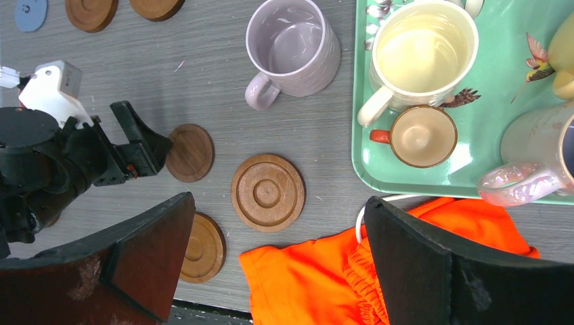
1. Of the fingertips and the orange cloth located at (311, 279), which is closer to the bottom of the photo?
the orange cloth located at (311, 279)
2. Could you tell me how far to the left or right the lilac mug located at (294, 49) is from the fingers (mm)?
right 19 millimetres
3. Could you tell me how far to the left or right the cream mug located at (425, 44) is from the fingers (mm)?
right 171 millimetres
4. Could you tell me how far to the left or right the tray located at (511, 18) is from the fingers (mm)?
right 255 millimetres
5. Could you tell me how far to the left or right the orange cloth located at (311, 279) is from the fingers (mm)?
right 40 millimetres
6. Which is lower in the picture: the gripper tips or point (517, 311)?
point (517, 311)
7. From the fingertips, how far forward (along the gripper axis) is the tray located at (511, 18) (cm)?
24.6 centimetres
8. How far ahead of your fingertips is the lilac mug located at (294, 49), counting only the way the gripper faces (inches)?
11.6 inches
